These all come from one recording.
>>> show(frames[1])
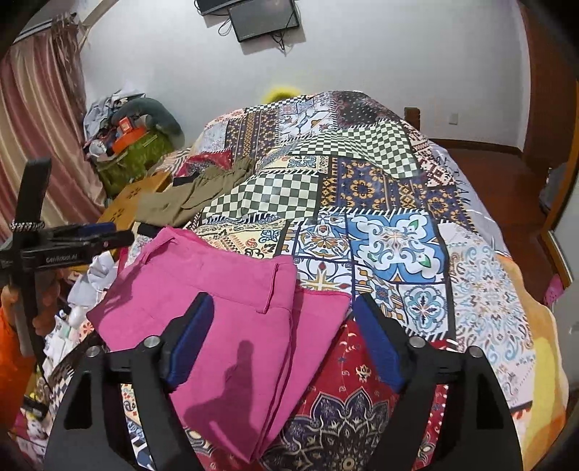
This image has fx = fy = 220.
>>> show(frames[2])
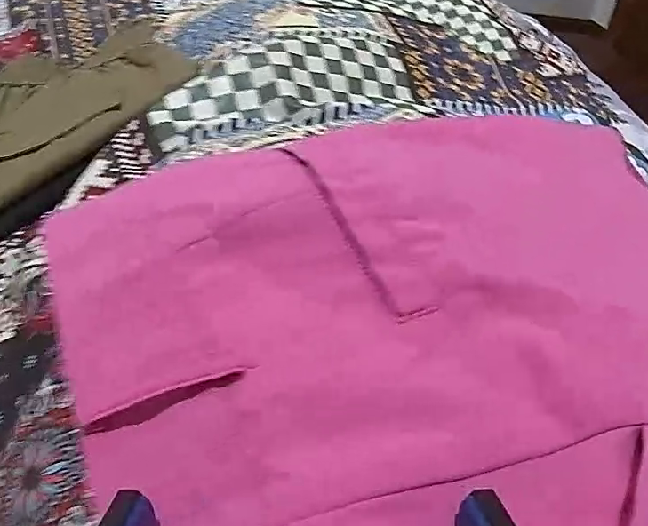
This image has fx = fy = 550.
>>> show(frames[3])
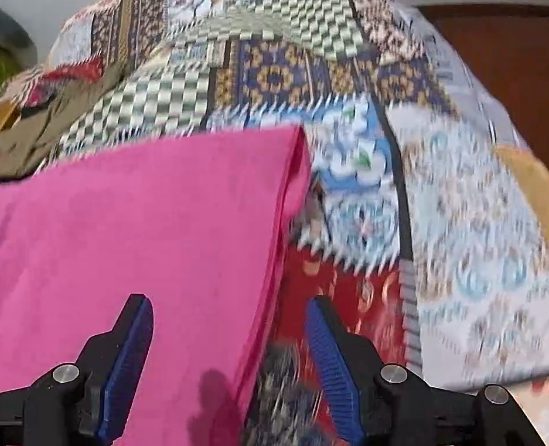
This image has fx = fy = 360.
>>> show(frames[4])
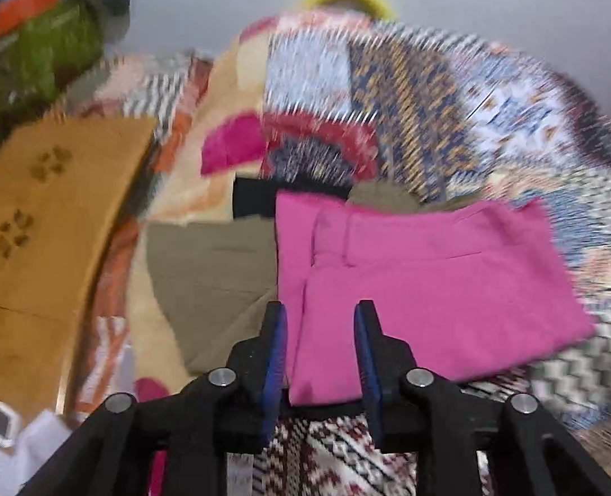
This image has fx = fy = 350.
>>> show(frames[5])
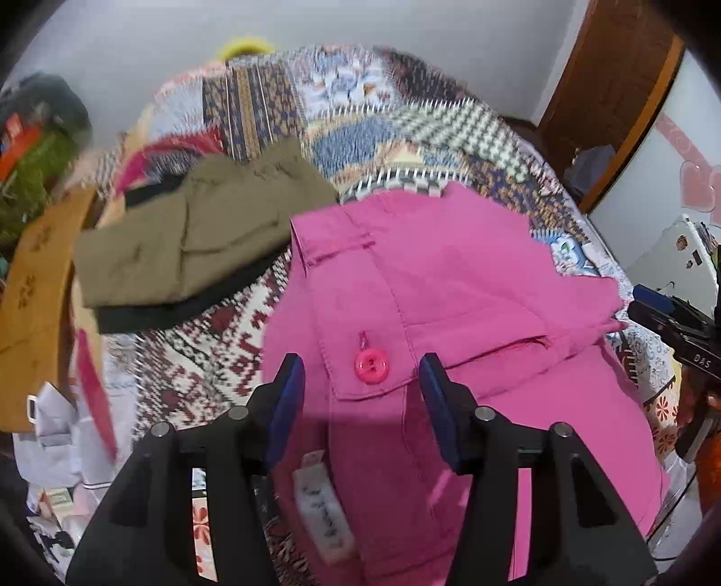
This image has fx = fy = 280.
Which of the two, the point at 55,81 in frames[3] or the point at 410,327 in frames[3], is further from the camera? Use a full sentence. Out of the point at 55,81 in frames[3] and the point at 410,327 in frames[3], the one further from the camera is the point at 55,81 in frames[3].
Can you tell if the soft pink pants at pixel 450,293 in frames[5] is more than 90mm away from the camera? Yes.
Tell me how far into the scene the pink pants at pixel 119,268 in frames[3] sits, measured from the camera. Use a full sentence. The distance from the camera to the pink pants at pixel 119,268 in frames[3] is 207mm.
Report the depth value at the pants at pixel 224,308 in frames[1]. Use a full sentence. Seen from the camera, the pants at pixel 224,308 in frames[1] lies at a depth of 172mm.
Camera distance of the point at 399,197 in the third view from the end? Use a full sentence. From where the picture was taken, the point at 399,197 in the third view from the end is about 273mm away.
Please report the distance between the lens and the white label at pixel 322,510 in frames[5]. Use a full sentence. The camera is separated from the white label at pixel 322,510 in frames[5] by 94mm.
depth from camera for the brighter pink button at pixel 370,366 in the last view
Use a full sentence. From the lens, the brighter pink button at pixel 370,366 in the last view is about 118mm away.
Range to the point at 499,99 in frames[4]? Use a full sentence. The point at 499,99 in frames[4] has a depth from the camera of 465mm.
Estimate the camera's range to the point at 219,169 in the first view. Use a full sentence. Seen from the camera, the point at 219,169 in the first view lies at a depth of 553mm.
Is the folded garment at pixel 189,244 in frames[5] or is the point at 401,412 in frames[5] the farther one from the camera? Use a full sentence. Between the folded garment at pixel 189,244 in frames[5] and the point at 401,412 in frames[5], the more distant from the lens is the folded garment at pixel 189,244 in frames[5].
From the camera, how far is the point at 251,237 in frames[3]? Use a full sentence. Measured from the camera, the point at 251,237 in frames[3] is 224mm away.
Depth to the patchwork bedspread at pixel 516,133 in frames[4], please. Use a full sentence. Measured from the camera, the patchwork bedspread at pixel 516,133 in frames[4] is 420mm away.
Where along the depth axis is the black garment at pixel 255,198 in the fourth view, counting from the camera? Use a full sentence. The photo places the black garment at pixel 255,198 in the fourth view at a depth of 347mm.
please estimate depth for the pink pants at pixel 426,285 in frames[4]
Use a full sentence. The pink pants at pixel 426,285 in frames[4] sits 260mm from the camera.
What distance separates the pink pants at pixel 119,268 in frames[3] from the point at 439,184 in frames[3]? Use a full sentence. The vector from the pink pants at pixel 119,268 in frames[3] to the point at 439,184 in frames[3] has a length of 235mm.
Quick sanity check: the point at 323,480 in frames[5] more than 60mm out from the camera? Yes.
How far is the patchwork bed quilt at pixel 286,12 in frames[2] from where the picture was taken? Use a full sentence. The patchwork bed quilt at pixel 286,12 in frames[2] sits 418mm from the camera.
